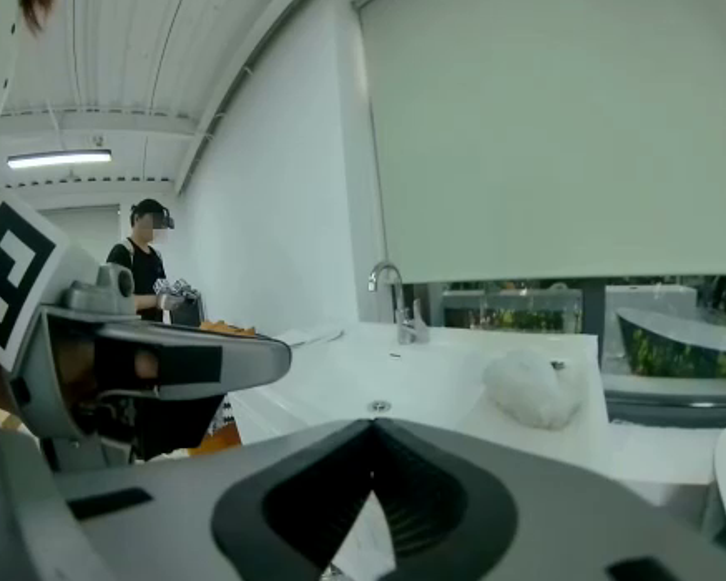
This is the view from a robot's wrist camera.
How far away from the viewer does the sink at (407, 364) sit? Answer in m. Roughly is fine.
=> 0.6 m.
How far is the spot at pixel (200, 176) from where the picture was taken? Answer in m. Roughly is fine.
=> 2.6 m.
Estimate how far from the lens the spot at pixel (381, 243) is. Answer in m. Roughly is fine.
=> 1.1 m.
